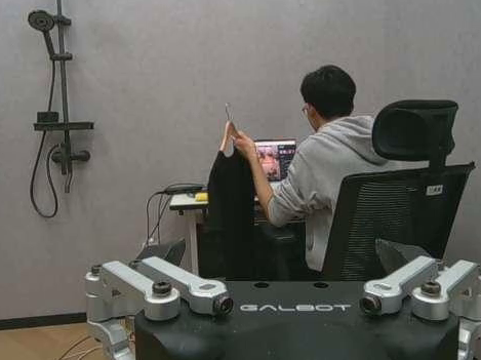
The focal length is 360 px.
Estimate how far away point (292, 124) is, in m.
2.14
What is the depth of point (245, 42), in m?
2.07
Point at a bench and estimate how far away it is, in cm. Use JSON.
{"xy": [186, 203], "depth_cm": 162.7}
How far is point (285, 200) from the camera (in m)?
1.20
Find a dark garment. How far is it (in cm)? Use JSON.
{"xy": [231, 214], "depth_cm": 128.1}
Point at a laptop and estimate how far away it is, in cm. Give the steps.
Position in the image: (274, 159)
Opposite edges: (275, 141), (275, 181)
Apparent span = 181 - 141 = 40 px
Actual span ~ 21.9 cm
Distance = focal length * actual span / apparent span = 360 * 21.9 / 40 = 197.1 cm
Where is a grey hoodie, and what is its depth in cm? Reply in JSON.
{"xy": [323, 167], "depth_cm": 114.7}
